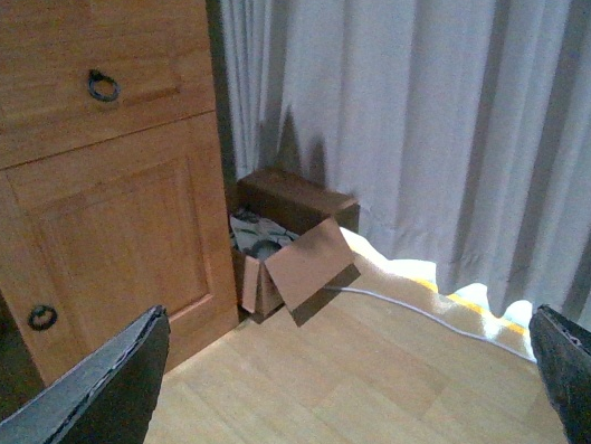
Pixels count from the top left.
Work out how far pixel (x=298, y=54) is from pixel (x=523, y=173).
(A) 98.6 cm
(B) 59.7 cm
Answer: B
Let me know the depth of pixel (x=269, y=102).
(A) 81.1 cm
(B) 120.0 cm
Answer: B
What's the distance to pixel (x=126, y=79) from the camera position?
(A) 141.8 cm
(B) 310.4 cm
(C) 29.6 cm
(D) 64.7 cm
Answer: D
